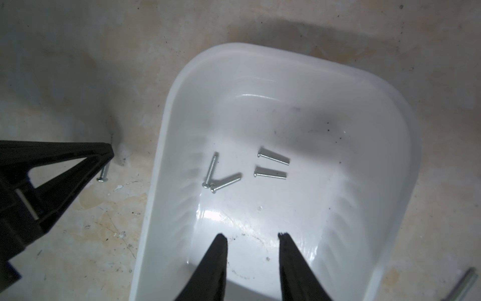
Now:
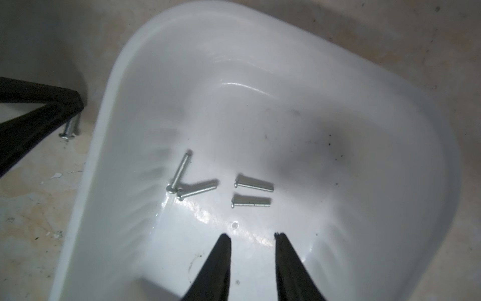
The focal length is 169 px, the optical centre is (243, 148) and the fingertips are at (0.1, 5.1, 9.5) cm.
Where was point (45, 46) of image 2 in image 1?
[105, 92]
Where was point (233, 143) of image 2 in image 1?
[250, 141]
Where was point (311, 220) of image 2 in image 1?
[323, 195]
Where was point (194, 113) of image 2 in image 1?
[217, 122]
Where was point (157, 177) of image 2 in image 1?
[194, 176]
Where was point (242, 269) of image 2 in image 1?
[270, 246]
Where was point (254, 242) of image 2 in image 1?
[277, 220]
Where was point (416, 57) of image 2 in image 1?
[390, 47]
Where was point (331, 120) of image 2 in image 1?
[326, 110]
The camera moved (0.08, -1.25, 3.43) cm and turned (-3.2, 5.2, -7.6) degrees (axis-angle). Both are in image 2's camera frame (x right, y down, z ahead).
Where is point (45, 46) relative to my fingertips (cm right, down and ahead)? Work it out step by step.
In image 1: (105, 92)
Lens distortion: small
With the camera's turn undone = (105, 92) rotated by (3.2, -5.2, 7.6) degrees = (84, 55)
Disparity in x = 84 − 45 = 39 px
Pixels from centre = 84 − 243 = -159 px
Depth = (focal length × move right − pixels from centre × move ahead) / disparity = (169 × 0.08 − (-159) × 3.43) / 39 = (13.52 − (-545.37)) / 39 = 558.89 / 39 = 14.3 cm
Right of the camera ≈ -16.9 cm
Down from the camera ≈ -8.1 cm
From the fingertips = (right, down, depth) − fingertips = (-16.9, -8.1, 14.3) − (0.1, 5.1, 9.5) = (-17.0, -13.2, 4.8) cm
Is that point where the fingertips would close? no
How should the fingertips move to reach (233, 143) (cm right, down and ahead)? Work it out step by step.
In image 1: (250, 141)
Lens distortion: small
With the camera's turn undone = (250, 141) rotated by (3.2, -5.2, 7.6) degrees = (236, 132)
Disparity in y = 132 − 143 = -11 px
Pixels from centre = 132 − 148 = -16 px
Depth = (focal length × move down − pixels from centre × move ahead) / disparity = (169 × (-1.25) − (-16) × 3.43) / (-11) = (-211.25 − (-54.88)) / (-11) = -156.37 / (-11) = 14.2 cm
Right of the camera = (x − centre x) × depth / focal length = (233 − 243) × 14.2 / 169 = -0.8 cm
Down from the camera = (y − centre y) × depth / focal length = (143 − 148) × 14.2 / 169 = -0.4 cm
From the fingertips = (right, down, depth) − fingertips = (-0.8, -0.4, 14.2) − (0.1, 5.1, 9.5) = (-0.9, -5.5, 4.7) cm
Is that point where the fingertips would close? no
